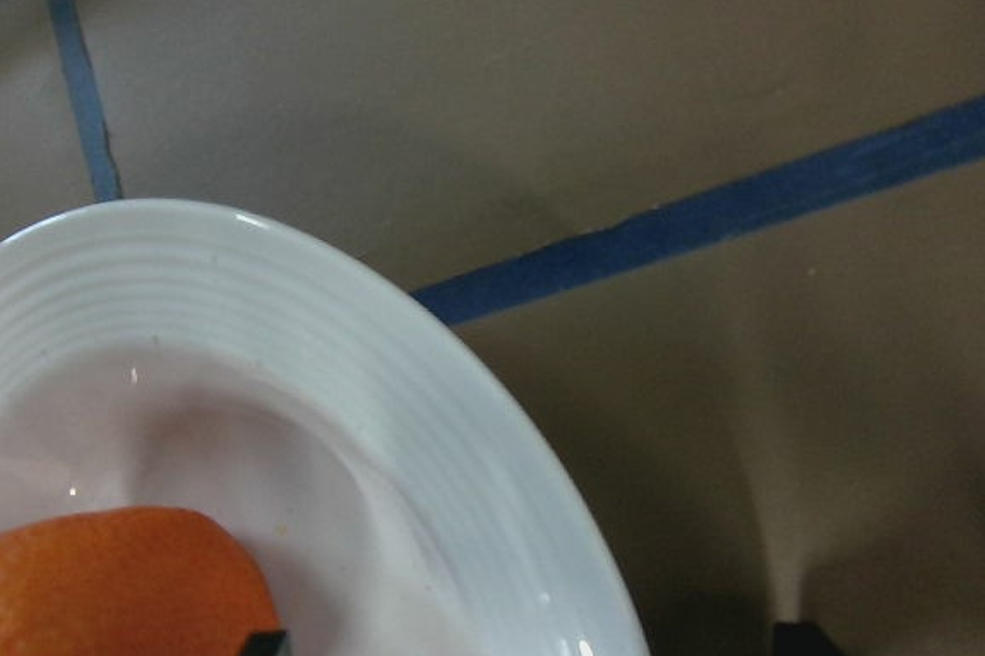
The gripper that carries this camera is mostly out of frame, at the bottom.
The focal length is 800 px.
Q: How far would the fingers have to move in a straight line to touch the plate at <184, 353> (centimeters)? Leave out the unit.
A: 9.5
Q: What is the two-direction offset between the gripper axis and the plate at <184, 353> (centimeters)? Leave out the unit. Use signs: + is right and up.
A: (-7.4, 5.7)
